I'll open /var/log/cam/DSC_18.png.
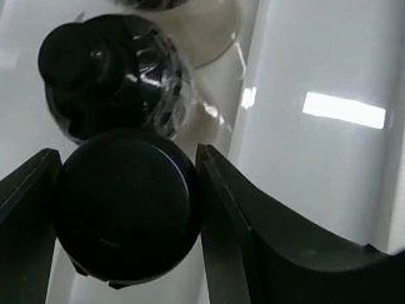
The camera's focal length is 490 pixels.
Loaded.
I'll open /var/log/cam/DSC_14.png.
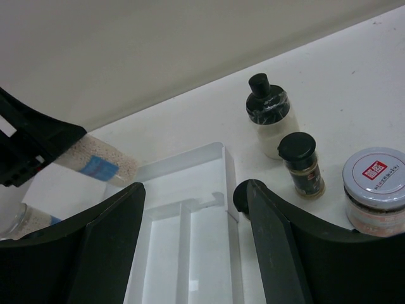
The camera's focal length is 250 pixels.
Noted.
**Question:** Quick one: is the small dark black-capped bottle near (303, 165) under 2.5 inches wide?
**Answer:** yep

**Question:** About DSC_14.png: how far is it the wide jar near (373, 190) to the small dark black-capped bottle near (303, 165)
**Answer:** My estimate is 2.9 inches.

